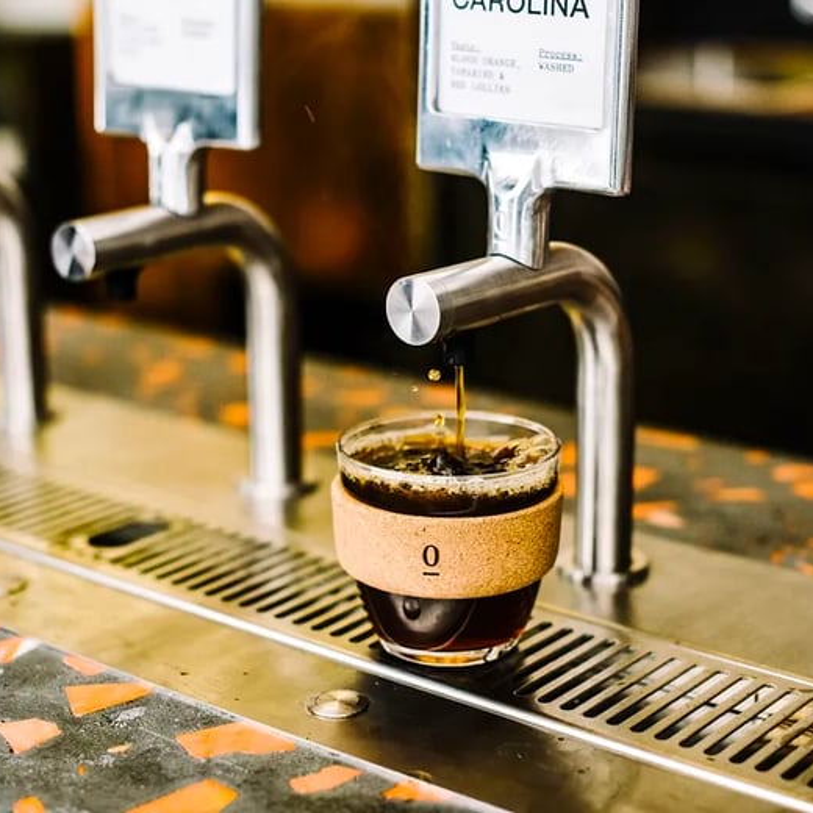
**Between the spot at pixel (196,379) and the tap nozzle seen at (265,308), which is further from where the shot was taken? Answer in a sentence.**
For the tap nozzle seen at (265,308) versus the spot at pixel (196,379), the deeper object is the spot at pixel (196,379).

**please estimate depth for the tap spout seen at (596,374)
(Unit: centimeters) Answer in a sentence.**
The camera sees the tap spout seen at (596,374) at a depth of 103.6 cm.

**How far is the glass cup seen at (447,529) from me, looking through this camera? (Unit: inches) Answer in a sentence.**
The camera sees the glass cup seen at (447,529) at a depth of 36.6 in.

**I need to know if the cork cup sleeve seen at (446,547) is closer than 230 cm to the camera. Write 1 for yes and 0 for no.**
1

